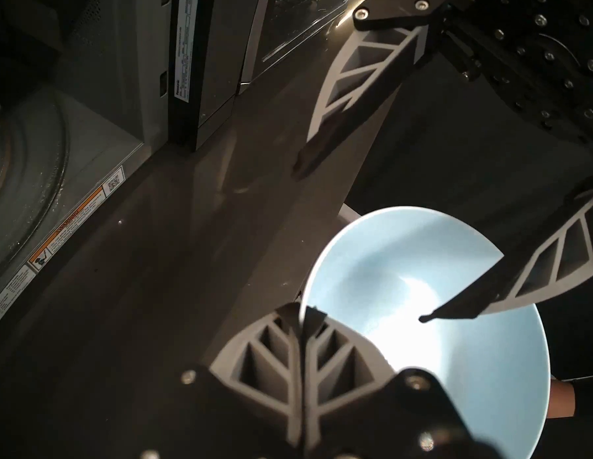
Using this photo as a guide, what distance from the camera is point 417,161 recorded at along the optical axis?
3.612 ft

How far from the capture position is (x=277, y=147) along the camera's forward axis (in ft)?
1.524

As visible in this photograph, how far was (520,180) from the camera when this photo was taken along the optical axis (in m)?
0.946

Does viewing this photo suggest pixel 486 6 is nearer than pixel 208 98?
Yes

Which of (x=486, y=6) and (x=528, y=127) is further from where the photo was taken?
(x=528, y=127)

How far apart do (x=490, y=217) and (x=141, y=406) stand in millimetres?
1213

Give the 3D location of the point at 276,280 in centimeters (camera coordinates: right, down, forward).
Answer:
(-2.4, 6.0, 37.5)

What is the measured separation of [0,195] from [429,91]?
99.1cm

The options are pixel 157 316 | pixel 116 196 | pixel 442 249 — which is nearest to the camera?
pixel 442 249

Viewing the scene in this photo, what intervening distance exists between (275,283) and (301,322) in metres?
0.273

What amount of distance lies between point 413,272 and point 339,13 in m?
0.667

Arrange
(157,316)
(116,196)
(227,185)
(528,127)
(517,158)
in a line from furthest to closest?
(517,158) → (528,127) → (227,185) → (116,196) → (157,316)

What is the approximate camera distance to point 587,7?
0.246ft

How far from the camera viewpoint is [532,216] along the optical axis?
1.016 meters

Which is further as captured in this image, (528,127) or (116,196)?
(528,127)

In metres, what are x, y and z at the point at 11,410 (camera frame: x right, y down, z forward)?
(-0.256, 0.162, 0.231)

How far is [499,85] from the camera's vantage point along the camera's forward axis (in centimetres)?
14.4

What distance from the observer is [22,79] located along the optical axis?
31.7 cm

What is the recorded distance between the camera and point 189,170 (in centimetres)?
39.9

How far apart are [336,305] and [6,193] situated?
32.5cm

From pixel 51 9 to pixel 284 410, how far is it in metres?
0.377

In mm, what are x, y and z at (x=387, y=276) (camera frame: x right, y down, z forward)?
(49, 25, 170)

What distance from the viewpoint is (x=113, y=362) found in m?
0.283
